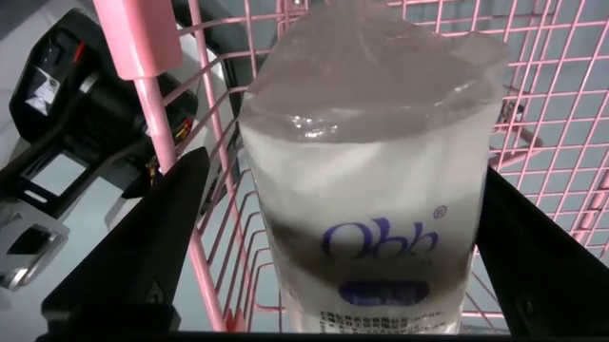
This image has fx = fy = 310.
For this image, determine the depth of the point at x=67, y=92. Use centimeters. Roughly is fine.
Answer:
Approx. 65 centimeters
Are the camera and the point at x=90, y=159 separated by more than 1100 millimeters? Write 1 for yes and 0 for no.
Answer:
0
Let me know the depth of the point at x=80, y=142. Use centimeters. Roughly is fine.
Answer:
Approx. 66 centimeters
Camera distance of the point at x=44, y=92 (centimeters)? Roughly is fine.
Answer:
Approx. 67 centimeters
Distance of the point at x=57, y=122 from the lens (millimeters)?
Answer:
Approx. 632 millimeters
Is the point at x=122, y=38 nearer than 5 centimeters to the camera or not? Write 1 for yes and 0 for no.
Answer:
0
